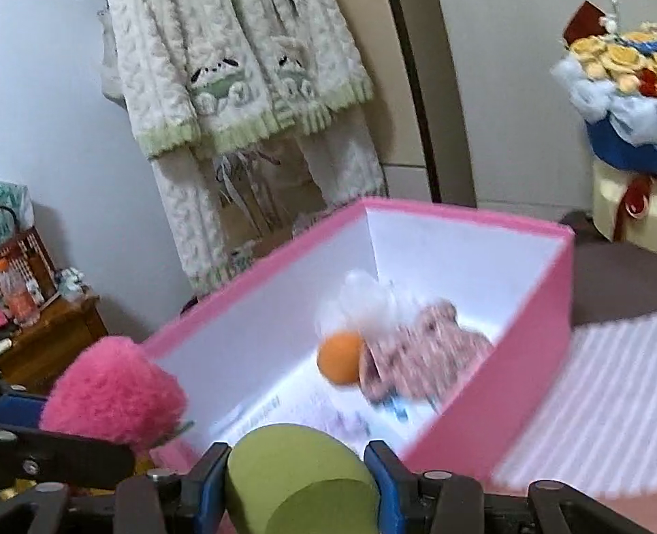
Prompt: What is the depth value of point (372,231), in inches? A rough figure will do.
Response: Estimated at 19 inches.

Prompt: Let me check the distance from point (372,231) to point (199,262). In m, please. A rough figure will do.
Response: It's about 0.71 meters.

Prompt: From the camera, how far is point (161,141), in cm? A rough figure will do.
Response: Its depth is about 94 centimeters.

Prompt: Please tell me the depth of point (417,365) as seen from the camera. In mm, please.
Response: Estimated at 340 millimeters.

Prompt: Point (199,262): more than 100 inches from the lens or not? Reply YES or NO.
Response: NO

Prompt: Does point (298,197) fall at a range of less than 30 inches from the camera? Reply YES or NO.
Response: NO

